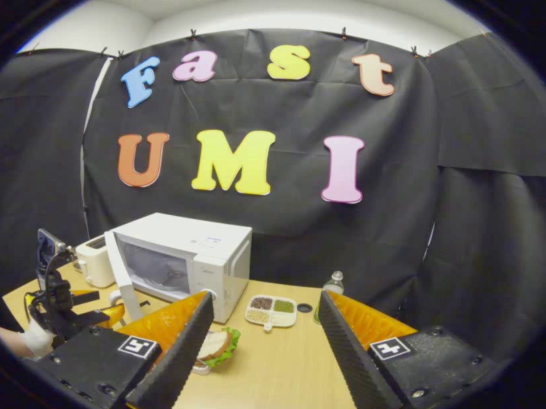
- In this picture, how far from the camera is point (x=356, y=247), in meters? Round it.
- 0.85 m
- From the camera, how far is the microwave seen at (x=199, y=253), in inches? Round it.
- 20 in
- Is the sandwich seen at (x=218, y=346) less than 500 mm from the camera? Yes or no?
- yes
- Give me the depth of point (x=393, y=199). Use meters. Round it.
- 0.80 m
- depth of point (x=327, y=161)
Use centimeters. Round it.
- 83 cm
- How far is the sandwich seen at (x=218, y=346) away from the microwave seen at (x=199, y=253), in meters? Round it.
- 0.27 m
